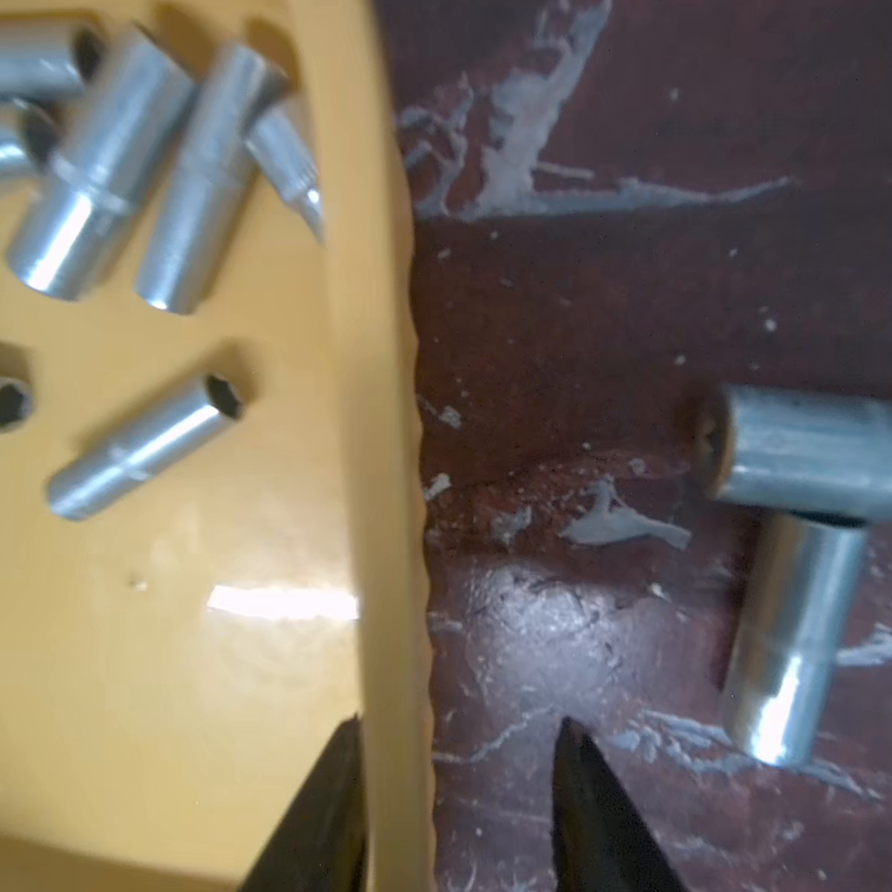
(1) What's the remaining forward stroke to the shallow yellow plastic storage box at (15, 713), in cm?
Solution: approximately 3.8 cm
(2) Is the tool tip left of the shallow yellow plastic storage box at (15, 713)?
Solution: no
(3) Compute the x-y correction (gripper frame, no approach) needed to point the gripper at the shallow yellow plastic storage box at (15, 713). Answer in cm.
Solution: left by 12.0 cm, down by 4.2 cm
